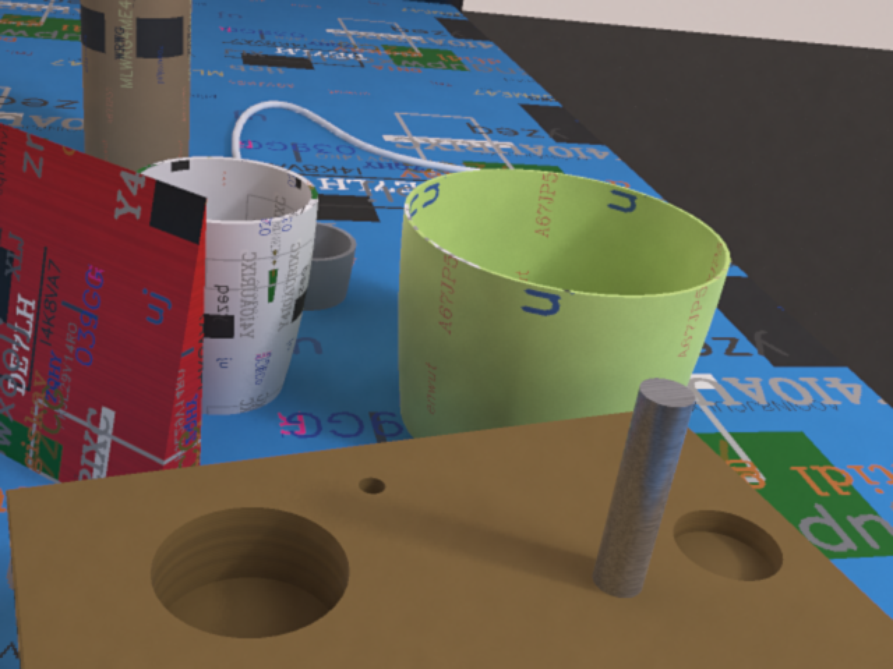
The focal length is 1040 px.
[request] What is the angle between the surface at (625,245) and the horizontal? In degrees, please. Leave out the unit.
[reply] 86
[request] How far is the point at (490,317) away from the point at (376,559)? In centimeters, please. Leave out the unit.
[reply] 10.8
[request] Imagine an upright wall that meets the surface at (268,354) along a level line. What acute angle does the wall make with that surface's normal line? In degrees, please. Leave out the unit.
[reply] 82
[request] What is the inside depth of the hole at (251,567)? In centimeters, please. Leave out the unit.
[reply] 2.0
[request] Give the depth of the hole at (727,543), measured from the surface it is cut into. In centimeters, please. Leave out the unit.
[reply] 0.7
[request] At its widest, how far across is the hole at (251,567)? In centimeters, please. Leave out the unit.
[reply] 3.9
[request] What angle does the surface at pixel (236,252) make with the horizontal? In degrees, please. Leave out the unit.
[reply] 89
